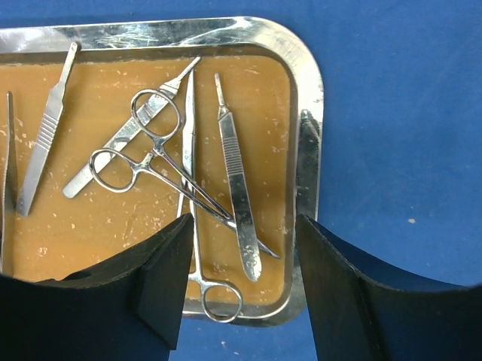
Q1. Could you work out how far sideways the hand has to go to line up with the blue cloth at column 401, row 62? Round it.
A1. right: 0.08 m

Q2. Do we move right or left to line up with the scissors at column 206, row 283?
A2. left

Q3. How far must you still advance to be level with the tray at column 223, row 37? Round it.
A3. 0.06 m

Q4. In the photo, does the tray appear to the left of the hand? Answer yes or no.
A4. yes

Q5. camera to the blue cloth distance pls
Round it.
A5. 0.14 m

